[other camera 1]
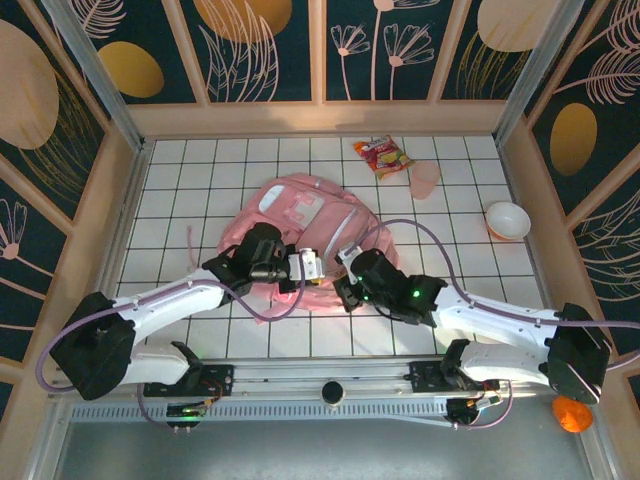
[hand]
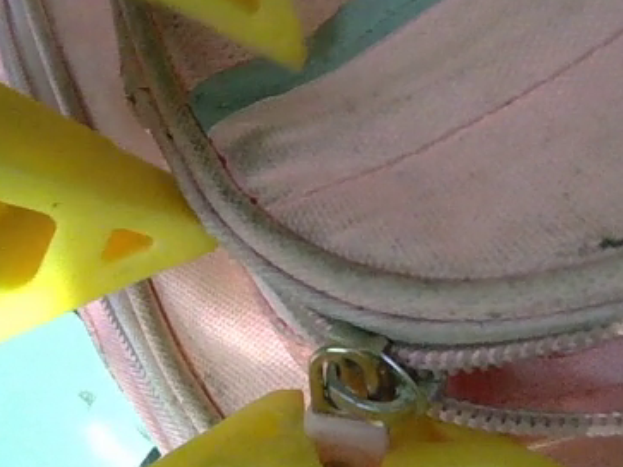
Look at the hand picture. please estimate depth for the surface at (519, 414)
about 85 mm
